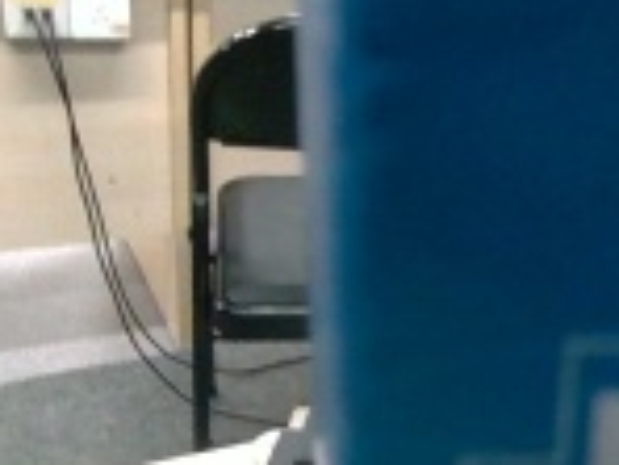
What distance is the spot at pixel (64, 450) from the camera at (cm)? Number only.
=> 145.6
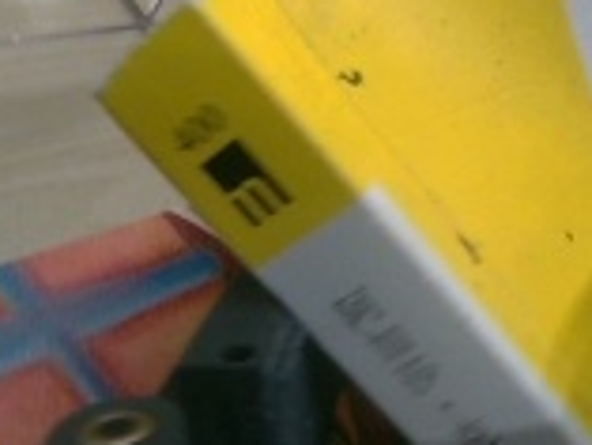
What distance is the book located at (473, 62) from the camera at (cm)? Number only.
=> 10.3
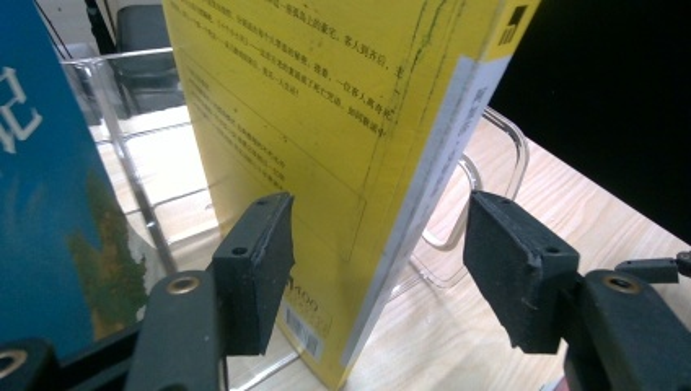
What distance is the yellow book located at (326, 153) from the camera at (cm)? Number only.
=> 12.2
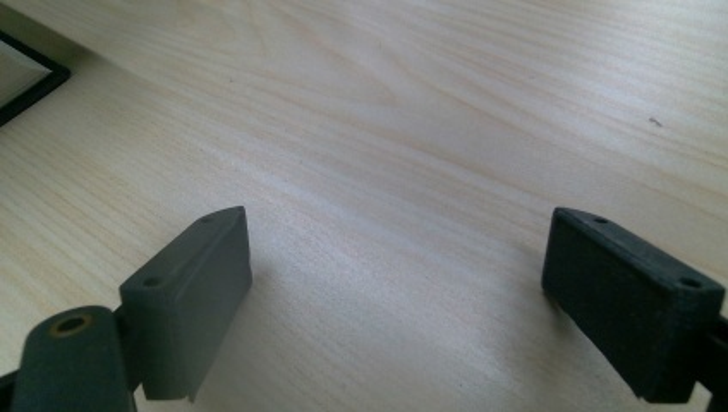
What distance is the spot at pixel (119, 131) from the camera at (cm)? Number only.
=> 12.9
